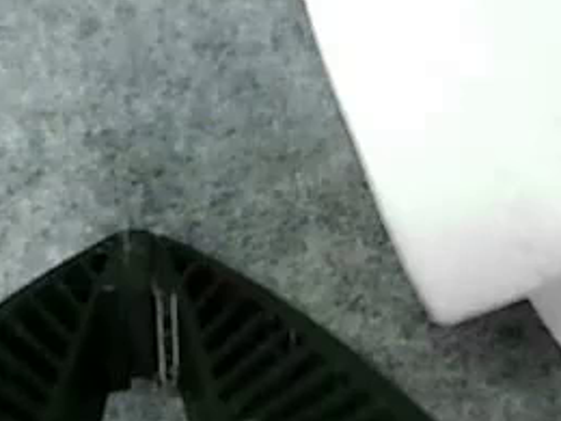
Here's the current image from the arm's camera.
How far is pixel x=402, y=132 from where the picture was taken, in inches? About 4.3 in
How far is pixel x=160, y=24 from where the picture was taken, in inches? About 4.6 in
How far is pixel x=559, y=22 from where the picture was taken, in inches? About 4.1 in
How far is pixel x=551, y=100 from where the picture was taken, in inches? About 4.2 in
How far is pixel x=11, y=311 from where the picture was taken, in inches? About 4.1 in
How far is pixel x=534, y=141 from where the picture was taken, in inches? About 4.2 in
